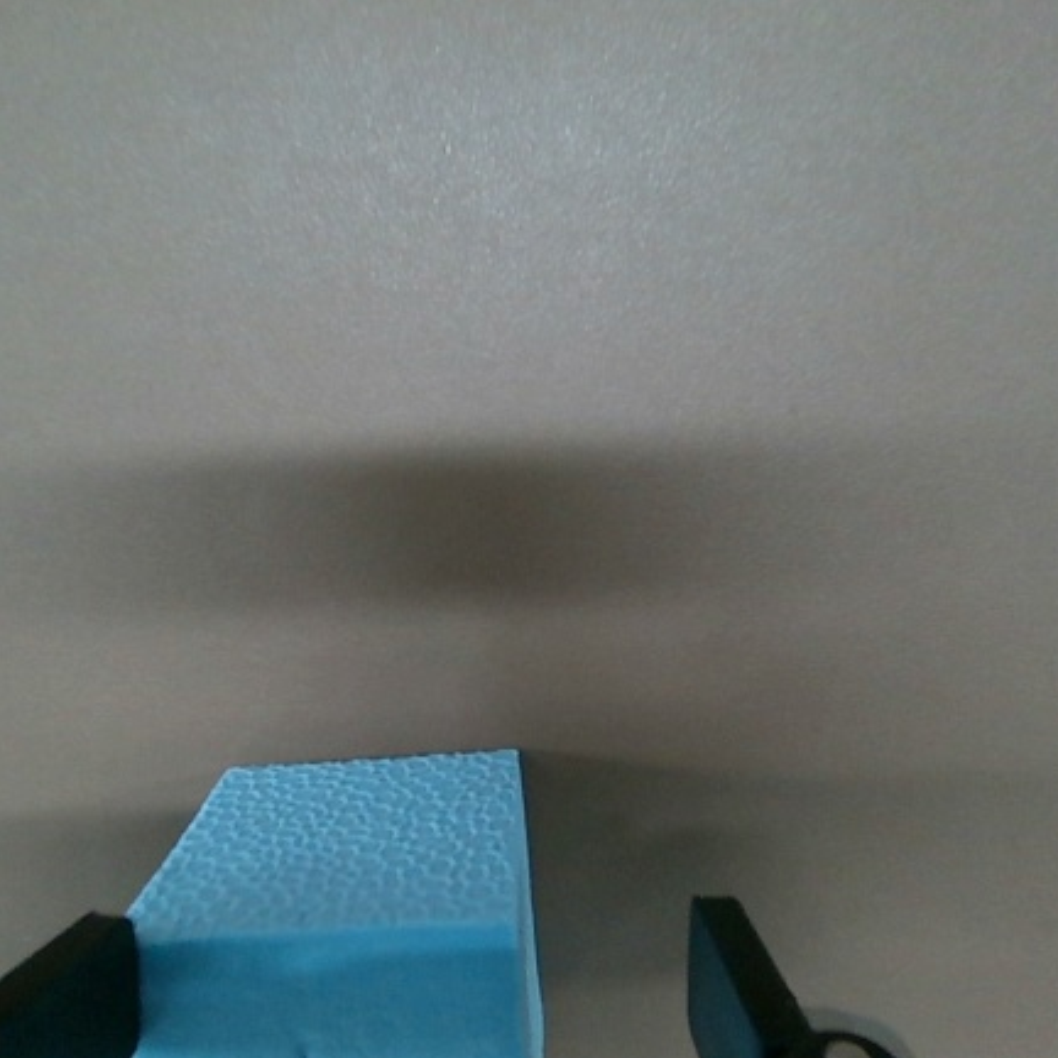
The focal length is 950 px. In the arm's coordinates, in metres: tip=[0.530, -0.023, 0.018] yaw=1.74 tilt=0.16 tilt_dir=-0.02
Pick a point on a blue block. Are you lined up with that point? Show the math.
Blue block: pixel (344, 963)
Where the gripper would land: (413, 915)
Offset right in the picture ≈ -0.007 m
Offset up in the picture ≈ 0.014 m (measured parallel to the ground, though from here the point appears below the landing spot)
Picture right, in the arm's axes = (cos(yaw), sin(yaw)) = (cos(1.74), sin(1.74)) = (-0.168, 0.986)
Picture up, in the arm's axes = (-sin(yaw), cos(yaw)) = (-0.986, -0.168)
Move = offset right × picture right + offset up × picture up = -0.007 × (-0.168, 0.986) + 0.014 × (-0.986, -0.168) = (-0.013, -0.009) m
New position = tip + move = (0.530, -0.023) + (-0.013, -0.009) = (0.517, -0.032) m
Length of the move = √((-0.013)² + (-0.009)²) = 0.016 m
Lined up (within 0.02 m)? 0.016 < 0.02, so yes
